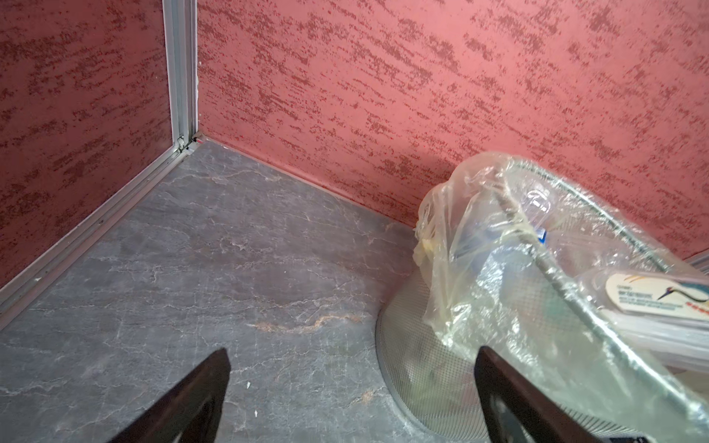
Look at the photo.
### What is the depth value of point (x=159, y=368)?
Around 27.1 centimetres

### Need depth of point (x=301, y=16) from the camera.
Around 38.5 centimetres

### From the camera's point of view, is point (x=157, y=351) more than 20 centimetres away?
Yes

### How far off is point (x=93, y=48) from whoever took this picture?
Around 29.5 centimetres

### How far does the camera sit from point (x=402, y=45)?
Around 39.1 centimetres

